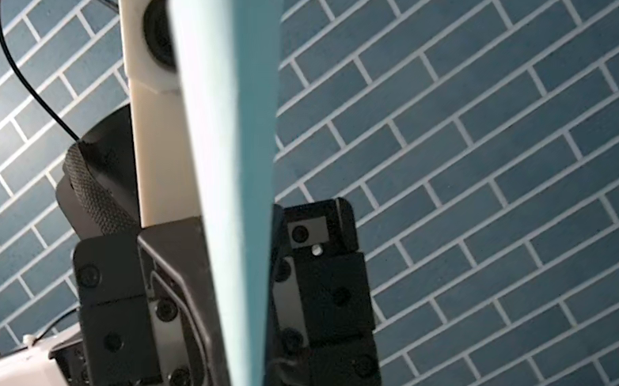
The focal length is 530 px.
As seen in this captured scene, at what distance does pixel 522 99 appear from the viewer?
26.63 inches

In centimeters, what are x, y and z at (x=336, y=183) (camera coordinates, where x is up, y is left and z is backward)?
(0.6, -2.8, -67.4)

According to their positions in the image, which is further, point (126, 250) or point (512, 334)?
point (512, 334)

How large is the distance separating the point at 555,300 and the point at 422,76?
29.7 cm

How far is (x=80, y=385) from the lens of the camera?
1.068 feet

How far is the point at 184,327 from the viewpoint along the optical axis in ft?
0.562

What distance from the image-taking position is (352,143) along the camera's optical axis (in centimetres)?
67.2

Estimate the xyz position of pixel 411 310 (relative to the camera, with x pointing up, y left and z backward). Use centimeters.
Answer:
(-14.0, -12.2, -68.8)

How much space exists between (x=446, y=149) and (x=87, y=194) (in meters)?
0.513

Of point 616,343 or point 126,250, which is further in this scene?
point 616,343

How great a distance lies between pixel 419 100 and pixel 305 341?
20.99 inches

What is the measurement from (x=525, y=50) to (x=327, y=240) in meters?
0.558

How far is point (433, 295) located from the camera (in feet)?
2.256

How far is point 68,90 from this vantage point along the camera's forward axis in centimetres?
65.2

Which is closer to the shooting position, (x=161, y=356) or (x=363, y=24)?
(x=161, y=356)

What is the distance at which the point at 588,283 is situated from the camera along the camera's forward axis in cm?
69.4

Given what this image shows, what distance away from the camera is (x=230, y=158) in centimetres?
7.6

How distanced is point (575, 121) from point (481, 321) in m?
0.236

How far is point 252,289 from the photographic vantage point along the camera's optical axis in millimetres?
78

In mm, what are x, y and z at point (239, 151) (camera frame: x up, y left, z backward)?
(5, 10, -76)

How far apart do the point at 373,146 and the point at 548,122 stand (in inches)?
7.56
